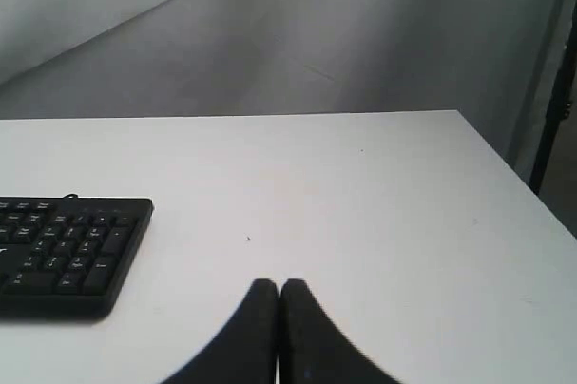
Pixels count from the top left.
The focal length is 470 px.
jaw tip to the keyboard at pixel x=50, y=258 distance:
314 millimeters
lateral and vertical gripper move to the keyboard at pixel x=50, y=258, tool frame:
left 177 millimeters, down 97 millimeters
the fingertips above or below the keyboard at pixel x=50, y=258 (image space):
below
